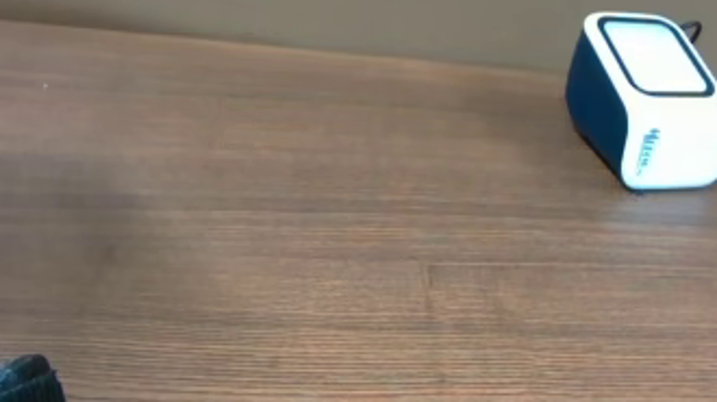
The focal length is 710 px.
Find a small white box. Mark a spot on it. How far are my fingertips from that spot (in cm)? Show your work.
Where the fingertips would meet: at (413, 393), depth ≈ 9.5 cm
Small white box: at (655, 101), depth ≈ 47.6 cm
Ahead = object depth − fingertip depth = 47.6 − 9.5 = 38.1 cm
Right of the fingertips ≈ 15.9 cm
Down from the fingertips ≈ -6.3 cm
Total distance = √(ahead² + right² + down²) = √(38.1² + 15.9² + (-6.3)²) = 41.8 cm
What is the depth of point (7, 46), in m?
0.536
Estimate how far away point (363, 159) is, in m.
0.475
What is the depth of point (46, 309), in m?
0.319
